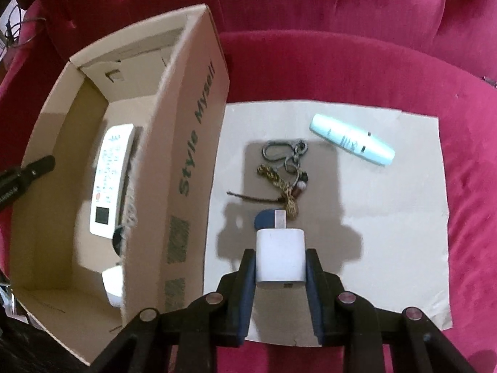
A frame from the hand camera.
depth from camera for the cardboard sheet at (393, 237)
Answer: 19.5 centimeters
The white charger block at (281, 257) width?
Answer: 2.5 centimeters
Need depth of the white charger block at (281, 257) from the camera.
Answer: 10.9 centimeters
